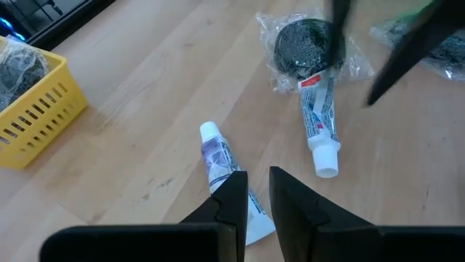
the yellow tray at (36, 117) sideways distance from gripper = 19.4 centimetres left
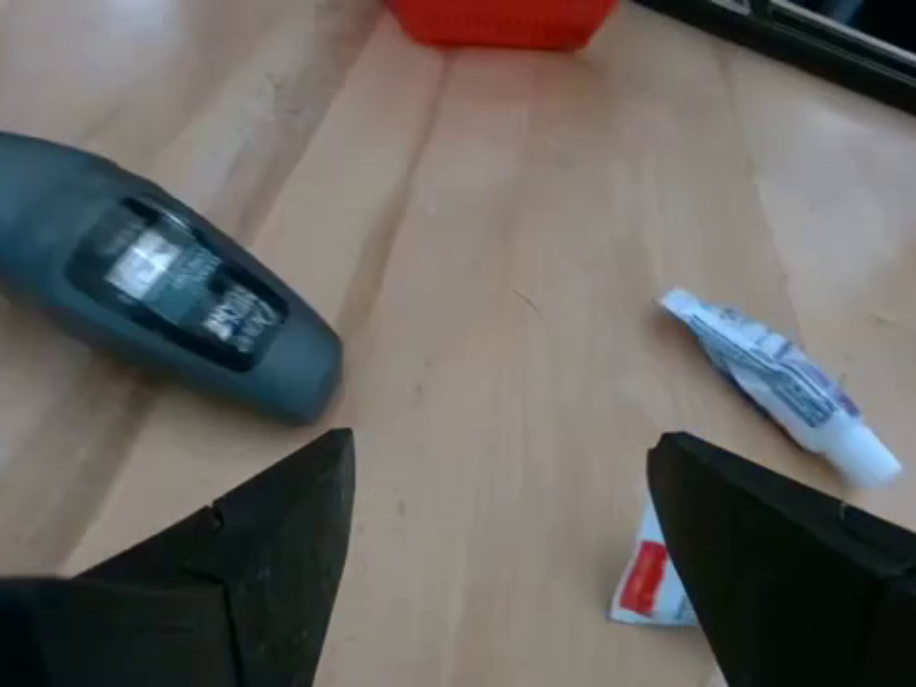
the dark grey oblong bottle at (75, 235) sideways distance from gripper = 9.8 centimetres left
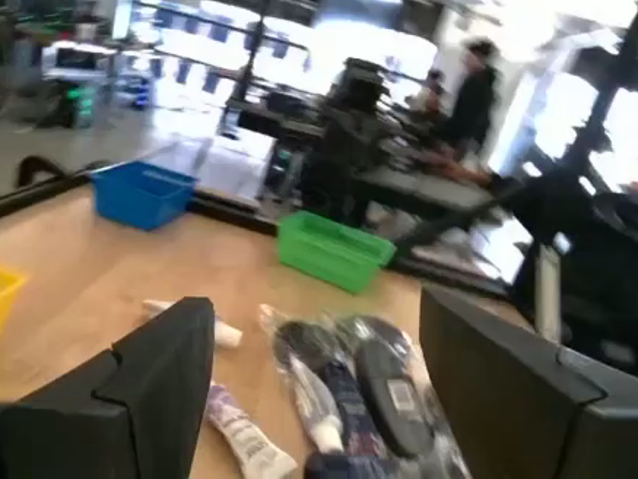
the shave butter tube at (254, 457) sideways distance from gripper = 2.0 centimetres left
